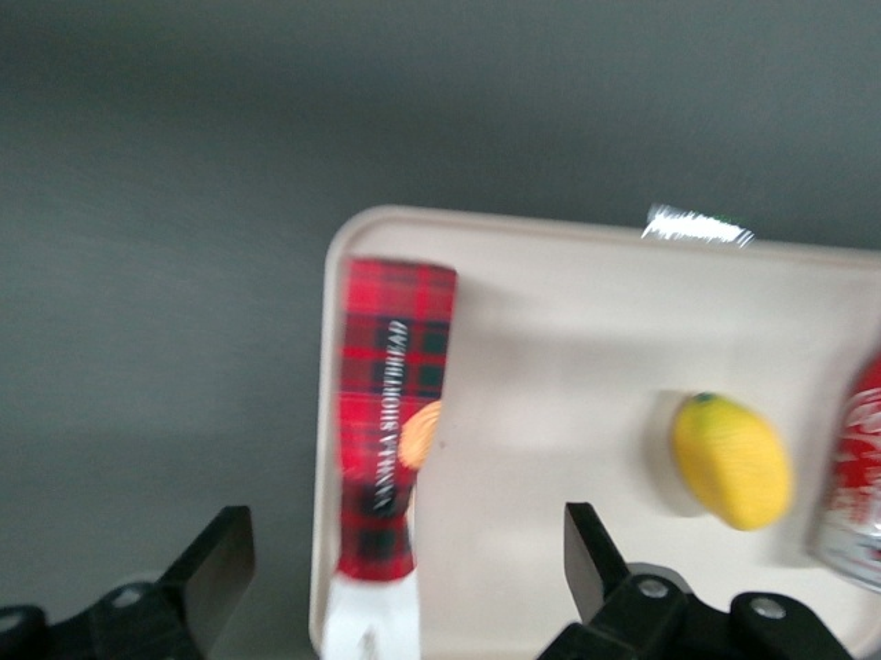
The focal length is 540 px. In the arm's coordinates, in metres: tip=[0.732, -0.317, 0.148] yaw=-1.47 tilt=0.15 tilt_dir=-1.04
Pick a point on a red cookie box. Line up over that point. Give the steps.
Red cookie box: at (393, 448)
Spot straight below the gripper: (398, 471)
Offset right in the image ≈ -0.002 m
Offset up in the image ≈ 0.009 m
Image right, in the arm's axes = (cos(yaw), sin(yaw)) = (cos(-1.47), sin(-1.47)) = (0.101, -0.995)
Image up, in the arm's axes = (-sin(yaw), cos(yaw)) = (0.995, 0.101)
Move = offset right × image right + offset up × image up = -0.002 × (0.101, -0.995) + 0.009 × (0.995, 0.101) = (0.009, 0.003) m
Target = tip + move = (0.732, -0.317) + (0.009, 0.003) = (0.741, -0.314) m
Distance to move = √(0.009² + 0.003²) = 0.009 m
Lined up before moving (within 0.02 m)? 0.009 < 0.02, so yes
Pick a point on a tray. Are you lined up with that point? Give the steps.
Tray: at (563, 345)
Spot straight below the gripper: (398, 471)
Offset right in the image ≈ 0.102 m
Offset up in the image ≈ 0.032 m
Image right, in the arm's axes = (cos(yaw), sin(yaw)) = (cos(-1.47), sin(-1.47)) = (0.101, -0.995)
Image up, in the arm's axes = (-sin(yaw), cos(yaw)) = (0.995, 0.101)
Move = offset right × image right + offset up × image up = 0.102 × (0.101, -0.995) + 0.032 × (0.995, 0.101) = (0.042, -0.098) m
Target = tip + move = (0.732, -0.317) + (0.042, -0.098) = (0.774, -0.415) m
Distance to move = √(0.042² + (-0.098)²) = 0.107 m
Lined up (within 0.02 m)? 0.107 ≥ 0.02, so no
